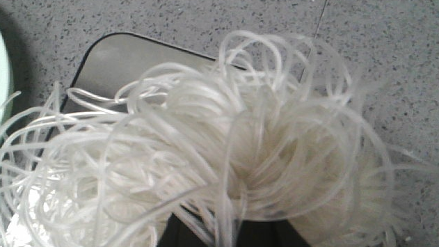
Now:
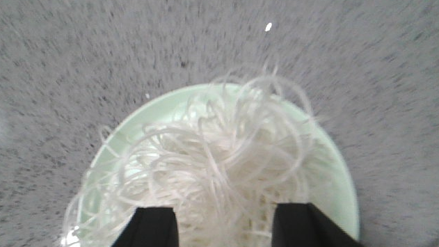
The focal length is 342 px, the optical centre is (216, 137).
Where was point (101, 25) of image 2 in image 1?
out of view
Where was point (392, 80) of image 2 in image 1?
out of view
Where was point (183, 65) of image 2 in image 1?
out of view
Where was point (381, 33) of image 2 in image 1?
out of view
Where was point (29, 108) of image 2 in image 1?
out of view
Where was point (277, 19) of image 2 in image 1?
out of view
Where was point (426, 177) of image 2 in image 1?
out of view
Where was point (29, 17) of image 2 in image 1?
out of view
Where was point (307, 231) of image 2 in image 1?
on the gripper
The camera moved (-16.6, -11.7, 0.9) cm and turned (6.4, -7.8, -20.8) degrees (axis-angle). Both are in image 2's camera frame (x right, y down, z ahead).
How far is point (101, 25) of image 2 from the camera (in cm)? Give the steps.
In image 1: out of view, so can't triangulate
Estimated depth ≈ 30.9 cm
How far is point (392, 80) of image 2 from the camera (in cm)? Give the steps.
In image 1: out of view, so can't triangulate
Estimated depth ≈ 28.3 cm
